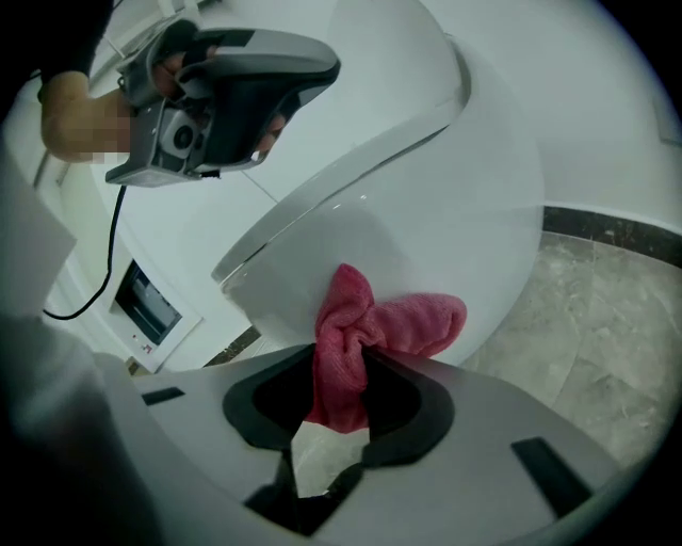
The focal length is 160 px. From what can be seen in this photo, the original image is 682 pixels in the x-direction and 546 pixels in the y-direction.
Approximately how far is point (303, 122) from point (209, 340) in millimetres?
1415

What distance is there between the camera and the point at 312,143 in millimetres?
746

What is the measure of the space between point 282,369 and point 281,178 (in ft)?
2.983

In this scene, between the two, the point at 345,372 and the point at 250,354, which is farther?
the point at 250,354

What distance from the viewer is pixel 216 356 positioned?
0.826 metres

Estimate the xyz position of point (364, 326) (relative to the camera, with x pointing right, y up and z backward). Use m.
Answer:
(0.014, -0.035, -0.095)

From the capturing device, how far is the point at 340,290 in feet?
0.330

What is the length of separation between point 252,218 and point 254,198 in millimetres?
101

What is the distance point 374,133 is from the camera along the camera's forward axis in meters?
0.771

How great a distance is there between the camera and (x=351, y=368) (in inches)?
3.08

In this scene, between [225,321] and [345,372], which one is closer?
[345,372]

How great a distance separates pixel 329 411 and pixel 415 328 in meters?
0.078

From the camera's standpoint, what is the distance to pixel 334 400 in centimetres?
7.6

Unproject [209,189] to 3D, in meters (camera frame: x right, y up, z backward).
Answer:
(-0.700, 0.422, -0.651)

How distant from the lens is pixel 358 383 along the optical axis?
0.249 ft

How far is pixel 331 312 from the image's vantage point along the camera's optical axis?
9.8 centimetres

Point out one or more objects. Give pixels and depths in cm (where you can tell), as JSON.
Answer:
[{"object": "bowl", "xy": [448, 213]}, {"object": "pink cloth", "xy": [357, 331], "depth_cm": 9.4}]
